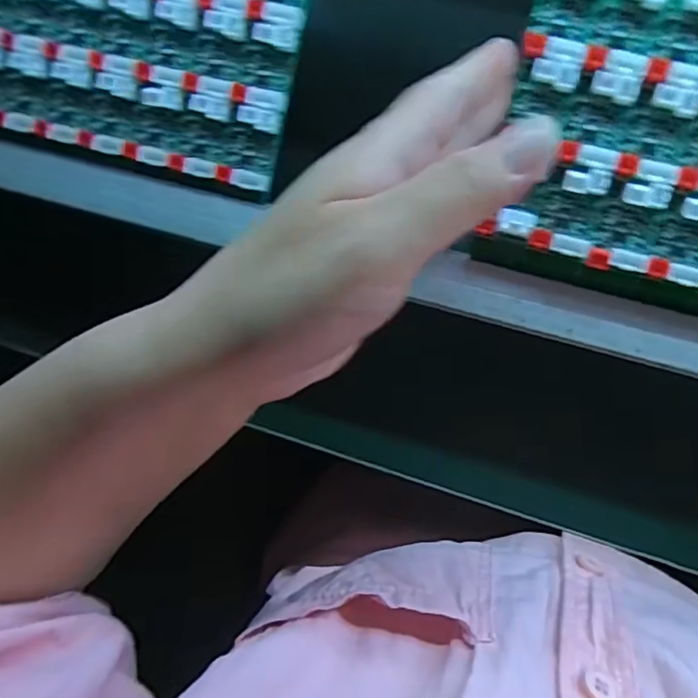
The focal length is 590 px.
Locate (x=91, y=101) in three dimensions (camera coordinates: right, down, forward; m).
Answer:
(-0.113, -0.110, 0.274)

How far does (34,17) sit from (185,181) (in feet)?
0.34

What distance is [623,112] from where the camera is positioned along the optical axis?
0.22 m

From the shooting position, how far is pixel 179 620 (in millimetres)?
322

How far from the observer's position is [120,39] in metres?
0.27

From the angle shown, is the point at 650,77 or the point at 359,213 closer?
the point at 359,213

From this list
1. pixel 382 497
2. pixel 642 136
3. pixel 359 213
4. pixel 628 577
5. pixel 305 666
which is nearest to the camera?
pixel 359 213

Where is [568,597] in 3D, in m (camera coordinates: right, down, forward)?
(0.090, 0.101, 0.229)

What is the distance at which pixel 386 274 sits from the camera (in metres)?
0.15

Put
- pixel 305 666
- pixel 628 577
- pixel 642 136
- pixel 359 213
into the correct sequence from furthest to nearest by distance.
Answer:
pixel 628 577 → pixel 642 136 → pixel 305 666 → pixel 359 213

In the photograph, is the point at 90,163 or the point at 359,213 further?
the point at 90,163

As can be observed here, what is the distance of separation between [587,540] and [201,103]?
269mm

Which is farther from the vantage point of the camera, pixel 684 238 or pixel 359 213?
pixel 684 238

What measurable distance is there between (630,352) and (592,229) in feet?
0.17

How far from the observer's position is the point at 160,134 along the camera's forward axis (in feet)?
0.88

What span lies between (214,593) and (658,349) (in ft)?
0.91

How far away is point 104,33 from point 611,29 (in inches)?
8.32

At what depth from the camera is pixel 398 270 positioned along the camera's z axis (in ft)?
0.51

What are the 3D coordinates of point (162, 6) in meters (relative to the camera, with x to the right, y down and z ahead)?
(-0.076, -0.142, 0.256)

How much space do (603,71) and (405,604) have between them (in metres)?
0.21

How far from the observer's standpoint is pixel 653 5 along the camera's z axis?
8.13 inches

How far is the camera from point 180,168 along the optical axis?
26.0cm

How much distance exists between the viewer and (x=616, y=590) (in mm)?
241
